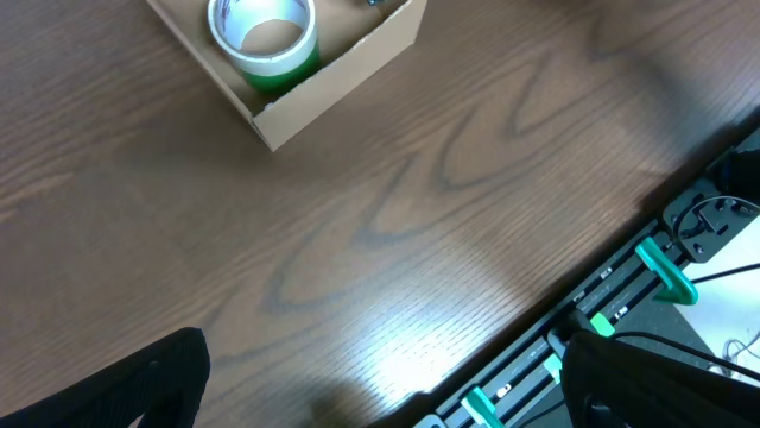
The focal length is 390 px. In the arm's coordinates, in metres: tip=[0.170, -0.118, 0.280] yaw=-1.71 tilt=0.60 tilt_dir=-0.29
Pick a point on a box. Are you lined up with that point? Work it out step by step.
Box: at (384, 35)
Where the gripper would land if lowered vertically: (352, 287)
Offset right in the picture ~ 0.023 m
Offset up in the picture ~ 0.221 m
Picture right, in the arm's axes = (cos(yaw), sin(yaw)) = (cos(-1.71), sin(-1.71)) = (-0.139, -0.990)
Picture up, in the arm's axes = (-sin(yaw), cos(yaw)) = (0.990, -0.139)
Move = offset right * picture right + offset up * picture up = 0.023 * (-0.139, -0.990) + 0.221 * (0.990, -0.139) = (0.216, -0.053) m
Goal = tip + move = (0.170, -0.118) + (0.216, -0.053) = (0.386, -0.171) m
Distance to move = sqrt(0.216**2 + (-0.053)**2) = 0.222 m
Lined up (within 0.02 m)? 0.222 >= 0.02, so no
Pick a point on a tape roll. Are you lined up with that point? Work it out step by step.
Tape roll: at (276, 71)
Where the gripper would land if lowered vertically: (352, 287)
Offset right in the picture ~ -0.071 m
Offset up in the picture ~ 0.190 m
Picture right, in the arm's axes = (cos(yaw), sin(yaw)) = (cos(-1.71), sin(-1.71)) = (-0.139, -0.990)
Picture up, in the arm's axes = (-sin(yaw), cos(yaw)) = (0.990, -0.139)
Move = offset right * picture right + offset up * picture up = -0.071 * (-0.139, -0.990) + 0.190 * (0.990, -0.139) = (0.198, 0.044) m
Goal = tip + move = (0.170, -0.118) + (0.198, 0.044) = (0.368, -0.074) m
Distance to move = sqrt(0.198**2 + 0.044**2) = 0.203 m
Lined up (within 0.02 m)? 0.203 >= 0.02, so no
